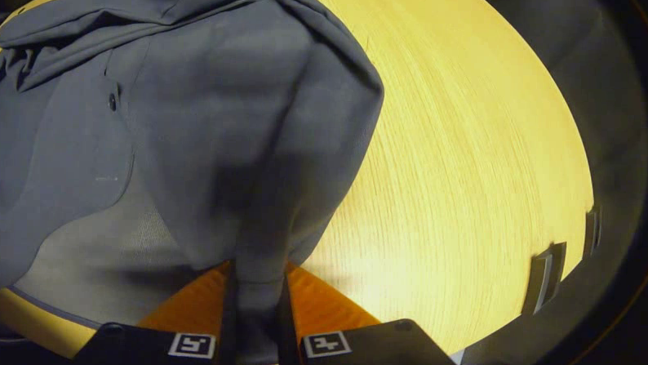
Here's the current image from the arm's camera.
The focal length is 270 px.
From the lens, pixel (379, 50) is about 20.2 centimeters away.
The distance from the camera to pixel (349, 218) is 15.6 centimeters.
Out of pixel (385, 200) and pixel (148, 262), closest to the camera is pixel (148, 262).
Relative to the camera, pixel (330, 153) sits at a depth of 15.9 centimeters.
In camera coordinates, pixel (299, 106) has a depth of 16.4 centimeters.
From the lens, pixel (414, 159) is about 17.5 centimeters away.
